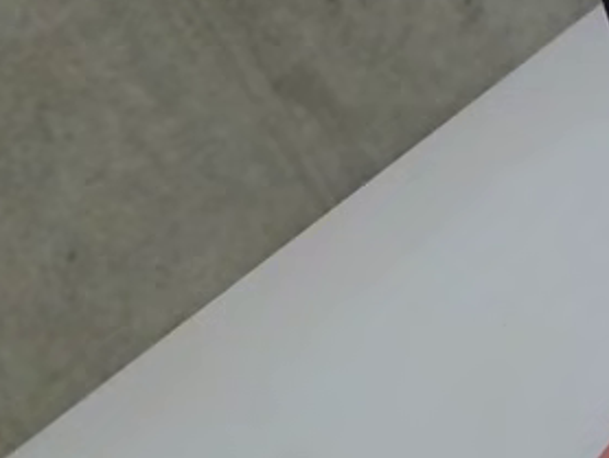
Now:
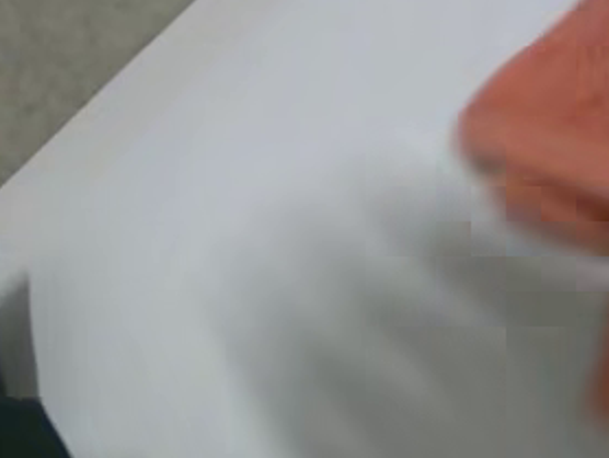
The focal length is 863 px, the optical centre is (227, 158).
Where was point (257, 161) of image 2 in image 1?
out of view
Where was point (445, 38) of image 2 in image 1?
[528, 380]
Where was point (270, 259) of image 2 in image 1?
out of view
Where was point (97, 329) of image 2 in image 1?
out of view
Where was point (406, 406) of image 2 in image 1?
out of view
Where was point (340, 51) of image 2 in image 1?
[412, 373]
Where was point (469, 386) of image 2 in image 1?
out of view
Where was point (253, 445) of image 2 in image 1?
out of view
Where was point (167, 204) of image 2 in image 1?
out of view
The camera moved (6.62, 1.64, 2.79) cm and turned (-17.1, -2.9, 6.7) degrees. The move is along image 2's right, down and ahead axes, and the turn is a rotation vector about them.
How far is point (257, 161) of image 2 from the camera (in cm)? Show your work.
In image 1: out of view, so can't triangulate
Depth by eye ≈ 39.1 cm
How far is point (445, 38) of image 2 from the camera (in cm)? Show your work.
In image 1: (528, 380)
Lens distortion: small
Without the rotation = (528, 380) rotated by (17.1, 2.9, -6.7) degrees = (579, 81)
Disparity in x = 579 - 445 = 134 px
Pixels from centre = 579 - 227 = 352 px
Depth = (focal length · move right - pixels from centre · move ahead) / disparity = (863 · 6.62 - 352 · 2.79) / 134 = (5713.06 - 982.08) / 134 = 4730.98 / 134 = 35.3 cm
